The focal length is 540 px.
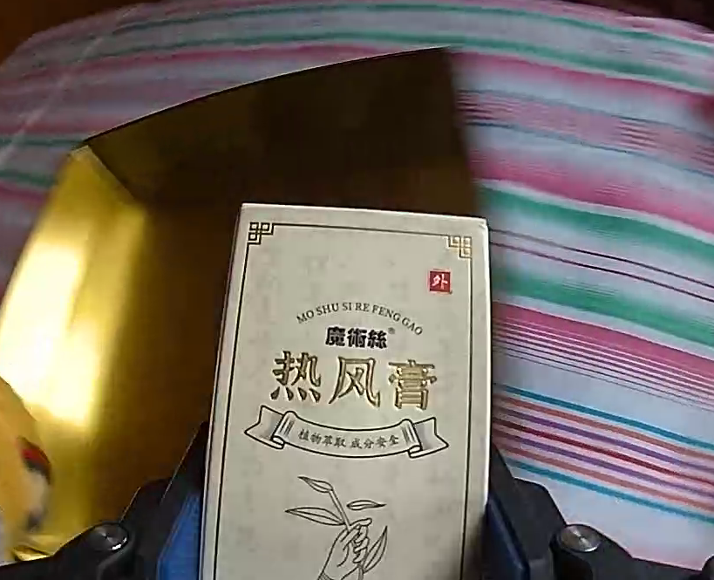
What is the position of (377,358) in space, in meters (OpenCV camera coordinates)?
(0.004, 0.012, 0.096)

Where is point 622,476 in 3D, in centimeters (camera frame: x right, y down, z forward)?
(11.1, 7.7, 19.4)

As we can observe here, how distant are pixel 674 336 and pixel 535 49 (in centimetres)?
22.3

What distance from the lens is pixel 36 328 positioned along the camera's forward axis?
0.29 m

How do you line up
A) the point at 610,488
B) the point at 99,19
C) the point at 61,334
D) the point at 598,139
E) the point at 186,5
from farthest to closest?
the point at 99,19
the point at 186,5
the point at 61,334
the point at 598,139
the point at 610,488

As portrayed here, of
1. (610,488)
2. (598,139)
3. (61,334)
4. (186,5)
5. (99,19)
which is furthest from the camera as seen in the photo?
(99,19)

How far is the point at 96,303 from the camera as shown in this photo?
1.072 ft

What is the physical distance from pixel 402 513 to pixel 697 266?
0.726 ft

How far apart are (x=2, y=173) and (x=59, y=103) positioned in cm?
10.2

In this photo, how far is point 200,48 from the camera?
461 millimetres

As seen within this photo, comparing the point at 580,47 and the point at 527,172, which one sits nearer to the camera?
the point at 527,172

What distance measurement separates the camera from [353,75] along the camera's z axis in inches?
11.53

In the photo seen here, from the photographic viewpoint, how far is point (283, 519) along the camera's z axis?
0.291ft

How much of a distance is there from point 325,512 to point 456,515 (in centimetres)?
2.3

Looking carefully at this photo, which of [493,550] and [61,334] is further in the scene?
[61,334]

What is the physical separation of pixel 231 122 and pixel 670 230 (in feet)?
0.88

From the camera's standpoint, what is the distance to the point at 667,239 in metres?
0.24

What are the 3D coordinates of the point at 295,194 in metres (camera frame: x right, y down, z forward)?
(-0.037, -0.058, 0.321)

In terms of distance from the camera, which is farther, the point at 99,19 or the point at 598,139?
the point at 99,19

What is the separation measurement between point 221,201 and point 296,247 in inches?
9.94

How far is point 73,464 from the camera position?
0.27 metres

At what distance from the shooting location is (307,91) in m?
0.31

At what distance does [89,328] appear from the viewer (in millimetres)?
317
